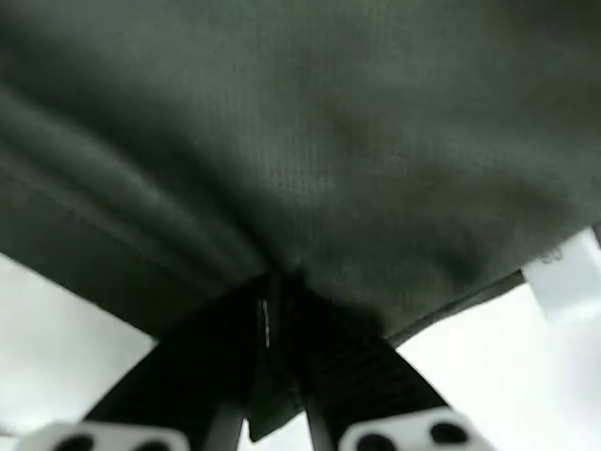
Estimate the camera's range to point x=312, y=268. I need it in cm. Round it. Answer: 14
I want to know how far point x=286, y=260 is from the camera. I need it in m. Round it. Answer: 0.13
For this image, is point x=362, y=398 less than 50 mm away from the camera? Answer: No.
